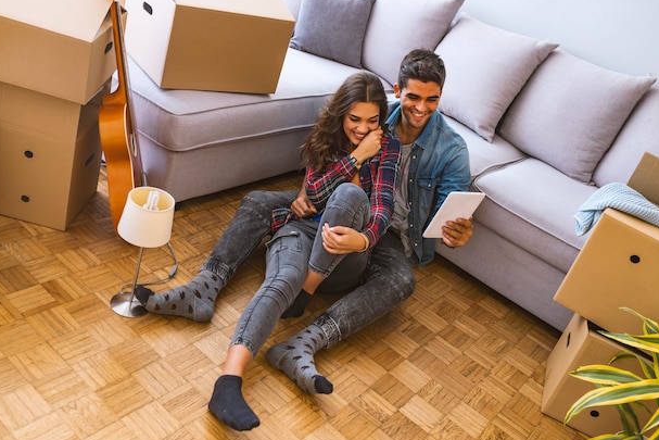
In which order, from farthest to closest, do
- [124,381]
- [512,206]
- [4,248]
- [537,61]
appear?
[537,61]
[512,206]
[4,248]
[124,381]

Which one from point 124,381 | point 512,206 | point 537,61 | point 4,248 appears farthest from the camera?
point 537,61

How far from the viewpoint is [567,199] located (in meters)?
2.36

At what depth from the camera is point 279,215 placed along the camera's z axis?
6.80ft

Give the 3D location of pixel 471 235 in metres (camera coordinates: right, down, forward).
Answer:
(0.48, 0.05, 2.29)

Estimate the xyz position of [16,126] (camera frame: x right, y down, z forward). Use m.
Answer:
(-0.86, -0.26, 1.88)

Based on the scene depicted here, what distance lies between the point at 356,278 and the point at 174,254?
554 mm

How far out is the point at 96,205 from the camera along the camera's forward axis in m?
2.20

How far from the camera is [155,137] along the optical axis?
214cm

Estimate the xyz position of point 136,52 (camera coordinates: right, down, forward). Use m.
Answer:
(-0.64, -0.55, 2.25)

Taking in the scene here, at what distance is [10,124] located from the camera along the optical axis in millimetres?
1874

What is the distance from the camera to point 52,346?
1629 millimetres

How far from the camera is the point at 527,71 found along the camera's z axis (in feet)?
8.72

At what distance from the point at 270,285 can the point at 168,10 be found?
888 mm

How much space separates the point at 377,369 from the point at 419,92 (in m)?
0.81

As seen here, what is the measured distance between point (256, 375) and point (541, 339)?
1.07m

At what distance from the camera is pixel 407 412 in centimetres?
180

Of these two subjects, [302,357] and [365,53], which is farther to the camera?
[365,53]

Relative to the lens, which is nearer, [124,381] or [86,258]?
[124,381]

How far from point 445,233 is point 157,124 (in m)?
0.95

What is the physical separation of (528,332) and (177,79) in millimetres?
1433

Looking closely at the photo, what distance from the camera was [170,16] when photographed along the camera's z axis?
2.01 meters
